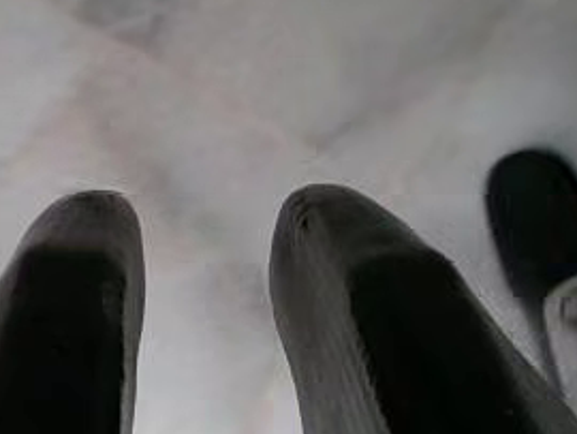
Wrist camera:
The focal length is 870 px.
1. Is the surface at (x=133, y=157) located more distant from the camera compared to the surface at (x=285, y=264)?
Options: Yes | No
Yes
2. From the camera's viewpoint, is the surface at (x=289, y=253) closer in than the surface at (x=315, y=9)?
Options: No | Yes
Yes
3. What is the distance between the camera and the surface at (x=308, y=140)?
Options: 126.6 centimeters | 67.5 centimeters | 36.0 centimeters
67.5 centimeters
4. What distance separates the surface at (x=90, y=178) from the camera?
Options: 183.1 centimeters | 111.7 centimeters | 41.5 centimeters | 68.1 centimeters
68.1 centimeters
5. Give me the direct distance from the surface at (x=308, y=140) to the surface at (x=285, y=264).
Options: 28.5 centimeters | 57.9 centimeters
57.9 centimeters
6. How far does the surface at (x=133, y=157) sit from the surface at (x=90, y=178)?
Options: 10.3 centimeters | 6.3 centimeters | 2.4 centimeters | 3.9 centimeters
3.9 centimeters
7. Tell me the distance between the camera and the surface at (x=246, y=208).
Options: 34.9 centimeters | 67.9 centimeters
67.9 centimeters
